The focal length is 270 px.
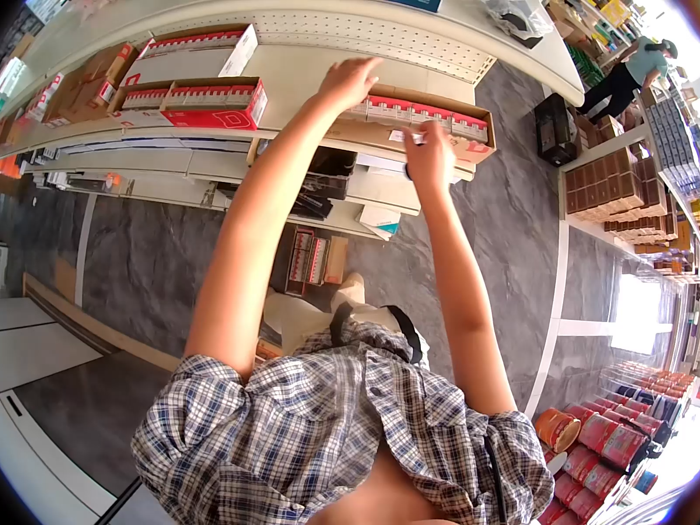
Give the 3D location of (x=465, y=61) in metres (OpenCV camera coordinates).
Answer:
(0.277, -0.473, 0.458)

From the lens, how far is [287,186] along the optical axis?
32.1cm

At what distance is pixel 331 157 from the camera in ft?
2.572

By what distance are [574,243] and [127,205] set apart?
3.379 m

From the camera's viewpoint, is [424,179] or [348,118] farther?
[348,118]

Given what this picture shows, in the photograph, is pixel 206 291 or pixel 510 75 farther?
pixel 510 75

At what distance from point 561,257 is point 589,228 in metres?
0.415

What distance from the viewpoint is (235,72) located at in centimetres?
45.3

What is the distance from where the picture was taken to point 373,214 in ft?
4.240

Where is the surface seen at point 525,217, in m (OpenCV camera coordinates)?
(1.248, -0.305, 1.588)

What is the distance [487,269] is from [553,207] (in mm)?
887

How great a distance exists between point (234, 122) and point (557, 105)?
2.284 meters

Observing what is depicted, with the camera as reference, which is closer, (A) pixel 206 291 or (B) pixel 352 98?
(A) pixel 206 291

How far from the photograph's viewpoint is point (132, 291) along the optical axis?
131.5 cm

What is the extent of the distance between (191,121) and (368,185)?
23.91 inches

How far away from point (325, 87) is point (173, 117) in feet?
1.159

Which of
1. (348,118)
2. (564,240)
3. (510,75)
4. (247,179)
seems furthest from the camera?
(510,75)

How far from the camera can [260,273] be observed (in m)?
0.282

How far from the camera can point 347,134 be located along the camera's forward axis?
462 mm

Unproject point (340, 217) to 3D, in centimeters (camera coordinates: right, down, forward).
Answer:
(-4.6, -21.6, 127.1)

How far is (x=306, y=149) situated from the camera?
336 millimetres

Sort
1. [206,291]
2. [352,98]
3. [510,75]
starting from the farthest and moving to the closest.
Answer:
[510,75] → [352,98] → [206,291]

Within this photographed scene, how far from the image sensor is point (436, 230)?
37.7cm
